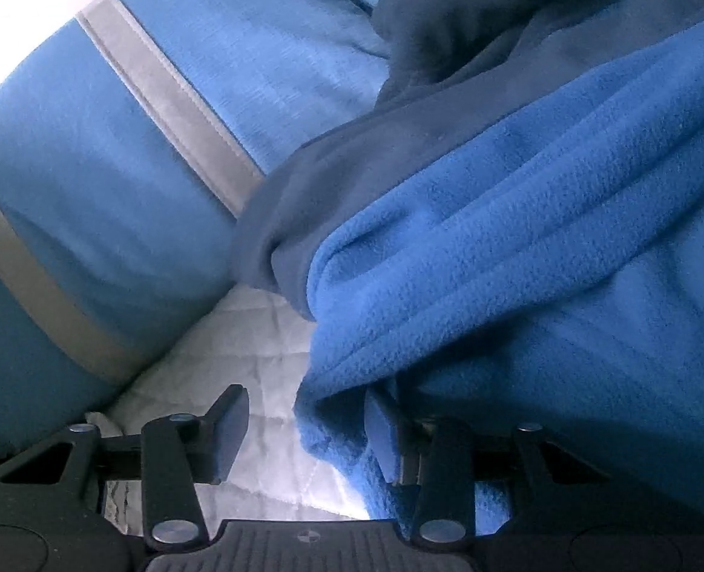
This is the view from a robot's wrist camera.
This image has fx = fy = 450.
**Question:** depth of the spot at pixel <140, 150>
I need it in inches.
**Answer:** Approx. 12.9 in

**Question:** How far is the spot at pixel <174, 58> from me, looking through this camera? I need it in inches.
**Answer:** Approx. 12.7 in

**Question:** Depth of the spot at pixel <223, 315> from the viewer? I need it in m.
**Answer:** Approx. 0.366 m

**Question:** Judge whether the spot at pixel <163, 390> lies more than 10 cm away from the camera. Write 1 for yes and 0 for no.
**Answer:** 1

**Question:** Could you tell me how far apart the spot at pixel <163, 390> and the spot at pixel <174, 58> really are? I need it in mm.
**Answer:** Approx. 283 mm

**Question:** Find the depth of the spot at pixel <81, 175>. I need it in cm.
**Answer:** Approx. 32.3 cm

